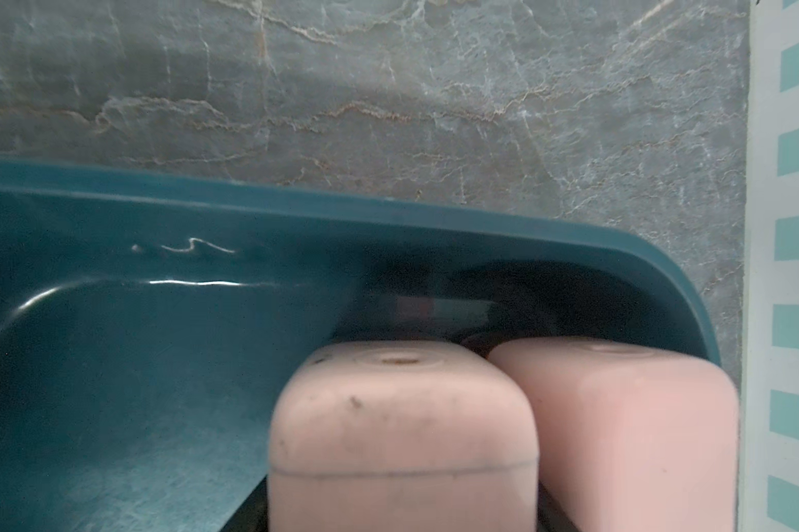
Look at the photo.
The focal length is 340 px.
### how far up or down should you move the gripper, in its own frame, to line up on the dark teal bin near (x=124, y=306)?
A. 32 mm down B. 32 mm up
B.

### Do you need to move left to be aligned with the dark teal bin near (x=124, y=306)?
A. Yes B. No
A.

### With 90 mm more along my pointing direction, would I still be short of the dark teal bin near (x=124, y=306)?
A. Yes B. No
B.

